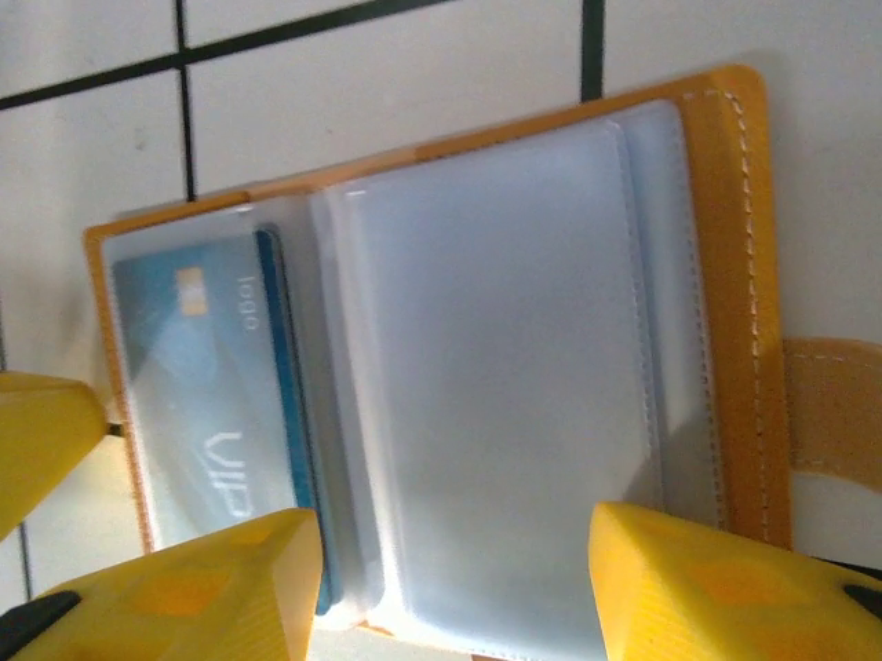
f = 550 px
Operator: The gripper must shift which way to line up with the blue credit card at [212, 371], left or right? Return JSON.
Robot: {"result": "left"}
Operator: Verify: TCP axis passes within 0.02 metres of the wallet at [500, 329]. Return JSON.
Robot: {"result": false}
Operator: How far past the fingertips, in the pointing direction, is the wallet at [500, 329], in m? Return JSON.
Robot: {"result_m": 0.019}
